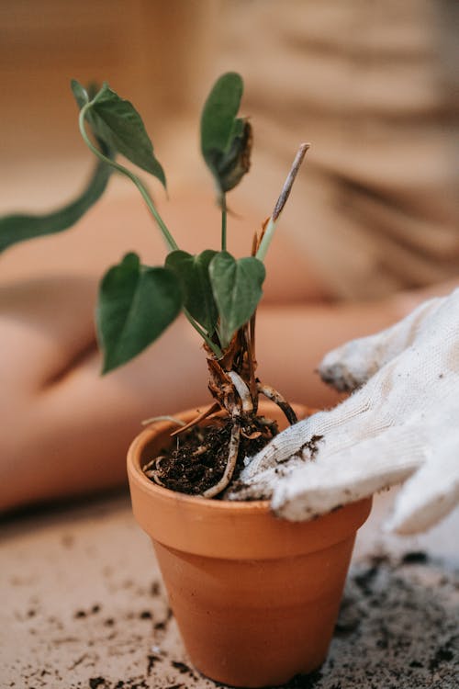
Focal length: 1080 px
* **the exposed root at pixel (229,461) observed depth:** 0.49 m
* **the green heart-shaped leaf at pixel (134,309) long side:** 0.05 m
